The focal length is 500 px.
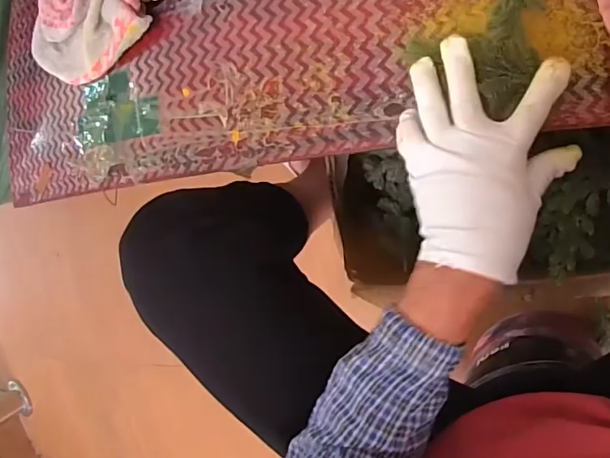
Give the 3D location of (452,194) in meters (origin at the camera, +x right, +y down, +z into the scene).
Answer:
(0.098, -0.023, 0.322)

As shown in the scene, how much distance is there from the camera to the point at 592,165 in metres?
0.465

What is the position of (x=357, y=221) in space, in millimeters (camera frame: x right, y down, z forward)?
(67, -9, 629)

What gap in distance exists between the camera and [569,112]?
0.332 meters

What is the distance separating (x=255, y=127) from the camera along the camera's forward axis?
0.438 m

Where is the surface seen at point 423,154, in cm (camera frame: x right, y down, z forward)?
(8.2, -5.2, 33.7)

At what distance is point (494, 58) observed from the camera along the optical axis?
328 millimetres

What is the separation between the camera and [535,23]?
323mm

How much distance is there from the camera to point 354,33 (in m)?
0.389

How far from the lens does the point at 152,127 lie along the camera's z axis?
1.610 ft

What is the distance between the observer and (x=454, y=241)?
31.7 centimetres

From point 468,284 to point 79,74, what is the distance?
48.4 cm

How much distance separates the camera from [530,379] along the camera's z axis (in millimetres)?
511
